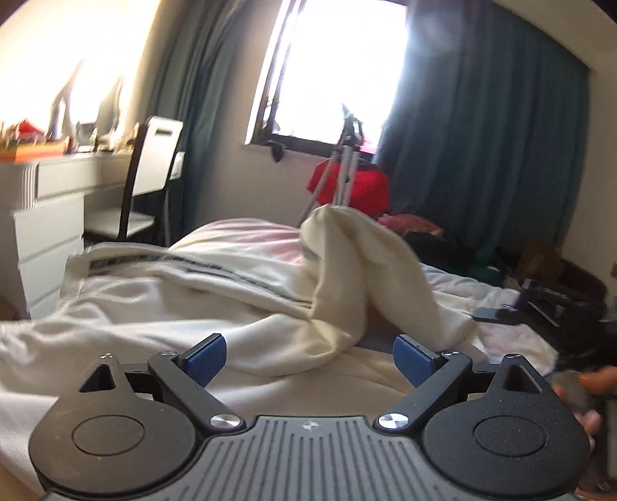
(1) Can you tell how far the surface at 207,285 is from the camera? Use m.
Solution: I'd say 0.36 meters.
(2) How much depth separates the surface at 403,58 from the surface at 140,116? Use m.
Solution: That's about 0.21 meters.
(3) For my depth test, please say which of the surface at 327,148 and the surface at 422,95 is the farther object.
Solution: It would be the surface at 327,148.
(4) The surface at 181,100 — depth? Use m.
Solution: It's 1.59 meters away.
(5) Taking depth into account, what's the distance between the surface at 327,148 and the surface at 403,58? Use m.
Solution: I get 0.80 meters.
